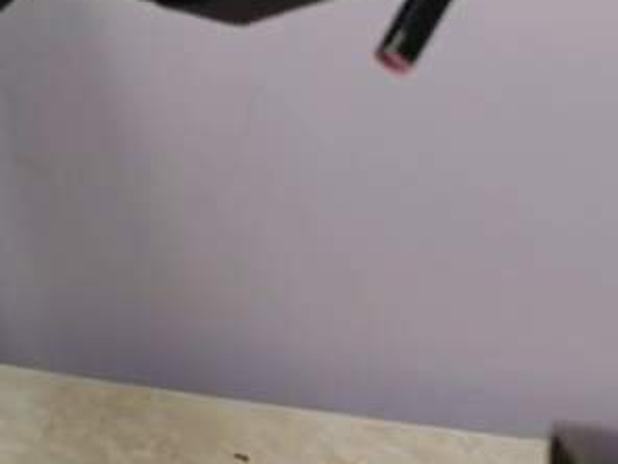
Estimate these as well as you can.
- Depth of the surface at [320, 389] from the viewer? Report lengths in millimeters.
- 871 mm
- Checking: how far is the surface at [234, 145] from my camera right now? Report lengths in millimeters.
- 791 mm
- I'd like the distance from the camera to the surface at [389, 329]. Report lengths in millimeters.
- 866 mm
- For this image, determine the depth of the surface at [122, 63]. Report lengths in millimeters.
- 756 mm
- What is the depth value of the surface at [529, 379]? Report lengths in millimeters.
- 910 mm
- Looking at this photo, what's the depth of the surface at [301, 136]? Report lengths in millimeters.
- 799 mm
- I need the actual distance from the surface at [320, 389] to the surface at [234, 145], not the on-screen one. Report lengths in millimeters.
- 219 mm
